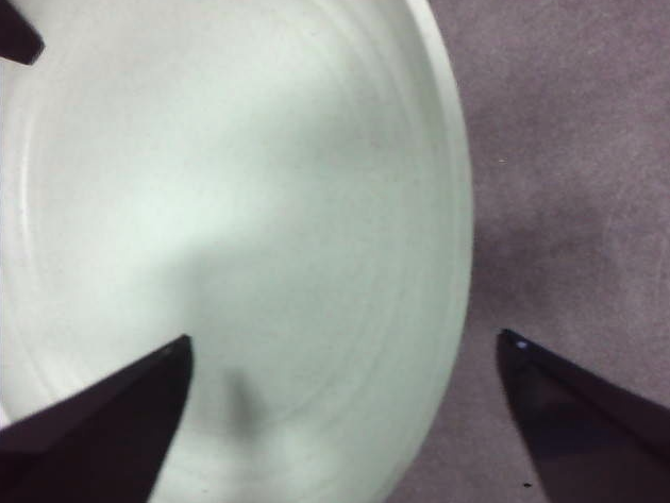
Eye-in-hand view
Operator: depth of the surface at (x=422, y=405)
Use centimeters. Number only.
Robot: 11.8
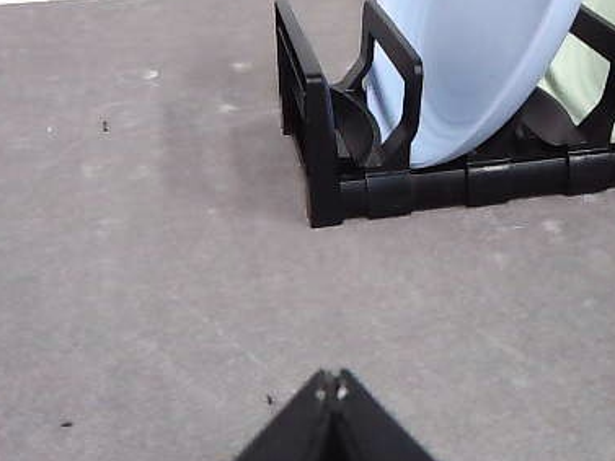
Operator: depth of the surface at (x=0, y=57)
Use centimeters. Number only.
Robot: 56.5
